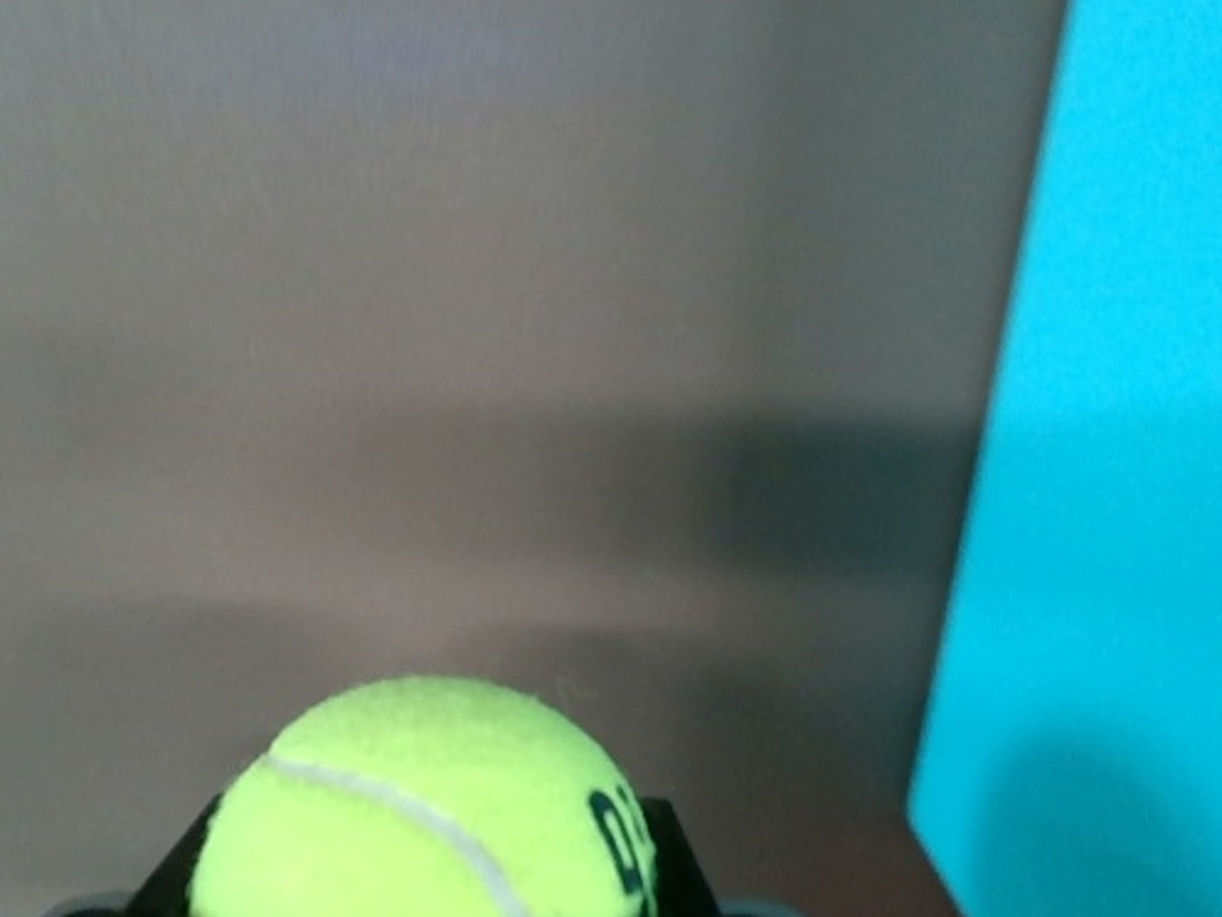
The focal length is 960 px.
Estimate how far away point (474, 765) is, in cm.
11.6
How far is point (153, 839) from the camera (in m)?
0.193
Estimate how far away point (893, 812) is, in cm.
20.5
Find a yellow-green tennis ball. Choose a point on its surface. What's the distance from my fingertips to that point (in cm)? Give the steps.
Where the fingertips would meet: pixel (448, 841), depth ≈ 16.4 cm
Yellow-green tennis ball: pixel (420, 898), depth ≈ 10.4 cm
Ahead = object depth − fingertip depth = 10.4 − 16.4 = -6.0 cm
Right of the fingertips ≈ 0.1 cm
Down from the fingertips ≈ -1.6 cm
Total distance = √(ahead² + right² + down²) = √((-6.0)² + 0.1² + (-1.6)²) = 6.2 cm
